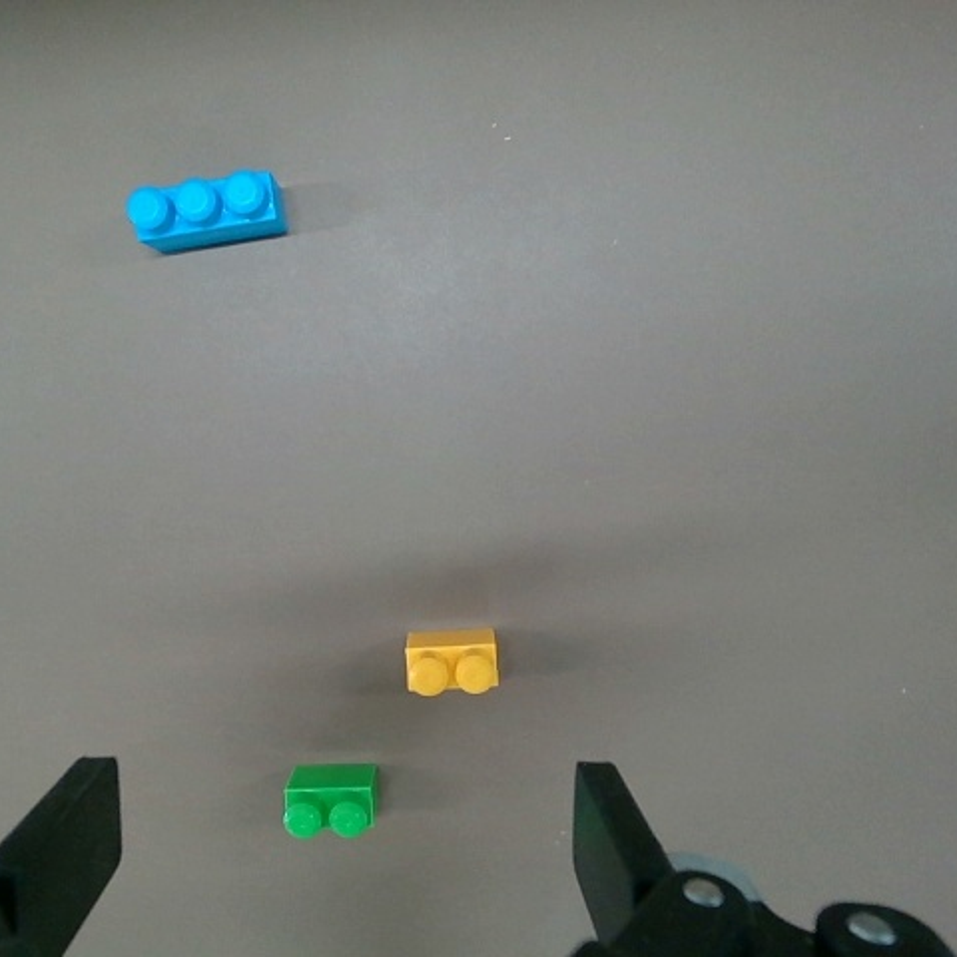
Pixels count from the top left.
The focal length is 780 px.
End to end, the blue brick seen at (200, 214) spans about 9.6 centimetres.
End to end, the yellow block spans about 6.2 centimetres.
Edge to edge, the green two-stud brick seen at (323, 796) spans 6.6 centimetres.
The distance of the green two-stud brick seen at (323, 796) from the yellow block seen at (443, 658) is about 13.0 centimetres.
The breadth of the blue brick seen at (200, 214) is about 4.4 centimetres.
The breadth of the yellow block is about 4.1 centimetres.
